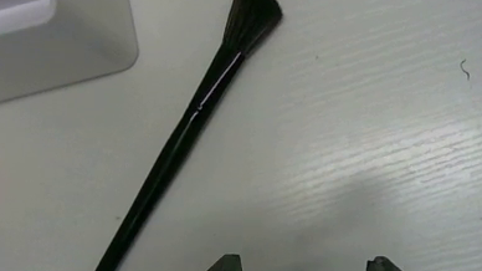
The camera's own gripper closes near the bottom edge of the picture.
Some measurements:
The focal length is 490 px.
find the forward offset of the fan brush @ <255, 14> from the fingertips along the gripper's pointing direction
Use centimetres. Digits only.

13.7

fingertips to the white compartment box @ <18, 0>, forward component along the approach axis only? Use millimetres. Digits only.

156

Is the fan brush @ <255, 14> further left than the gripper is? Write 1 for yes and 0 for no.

1

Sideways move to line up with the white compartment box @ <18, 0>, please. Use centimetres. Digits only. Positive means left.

14.6

